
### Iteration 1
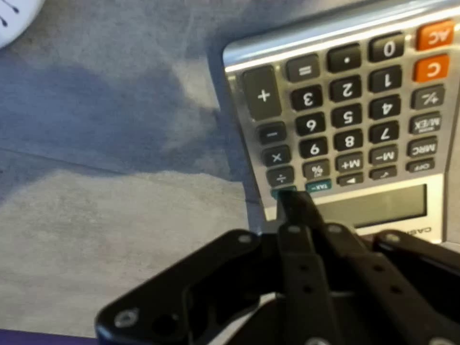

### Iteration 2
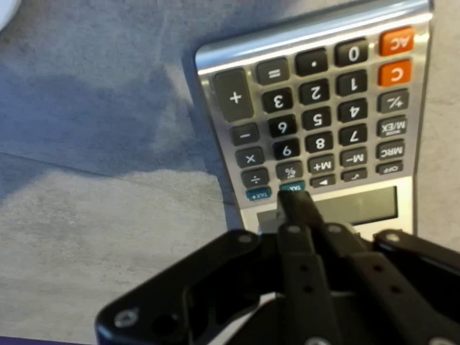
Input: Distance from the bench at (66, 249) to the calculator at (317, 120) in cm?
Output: ~19.0 cm
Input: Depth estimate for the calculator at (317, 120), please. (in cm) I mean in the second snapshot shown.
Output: ~16.9 cm
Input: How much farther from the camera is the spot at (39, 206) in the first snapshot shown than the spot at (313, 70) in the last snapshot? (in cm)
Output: 6.2 cm
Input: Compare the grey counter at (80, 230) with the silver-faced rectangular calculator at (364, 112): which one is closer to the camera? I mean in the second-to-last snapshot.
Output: the silver-faced rectangular calculator
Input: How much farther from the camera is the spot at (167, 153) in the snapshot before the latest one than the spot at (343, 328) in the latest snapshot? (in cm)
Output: 10.7 cm
